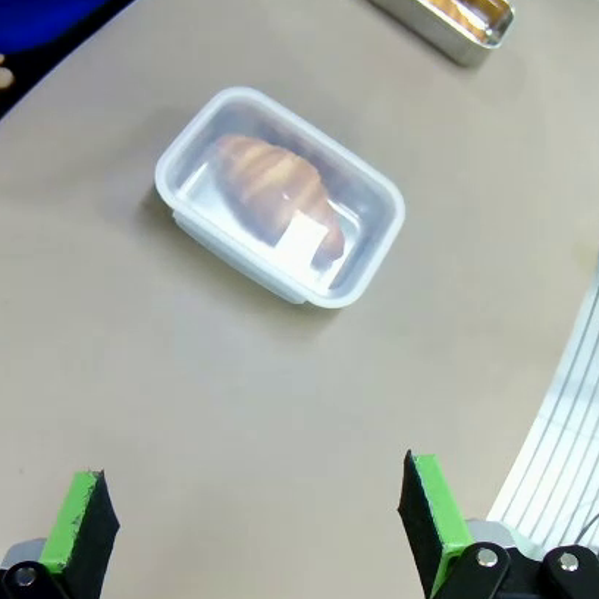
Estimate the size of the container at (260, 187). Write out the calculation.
True size ≈ 19.7 cm
Edges: (180, 133), (378, 268)
Size in pixels = √((378 - 180)² + (268 - 133)²) = 240 px
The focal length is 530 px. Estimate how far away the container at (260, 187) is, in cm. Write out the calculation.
Distance = focal length · true size / size in pixels = 530 · 19.7 / 240 = 43.5 cm
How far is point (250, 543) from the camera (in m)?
0.416
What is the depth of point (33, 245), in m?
0.434
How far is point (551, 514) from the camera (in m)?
0.622
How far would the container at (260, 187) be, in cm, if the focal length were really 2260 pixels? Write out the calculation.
Distance = focal length · true size / size in pixels = 2260 · 19.7 / 240 = 185.5 cm
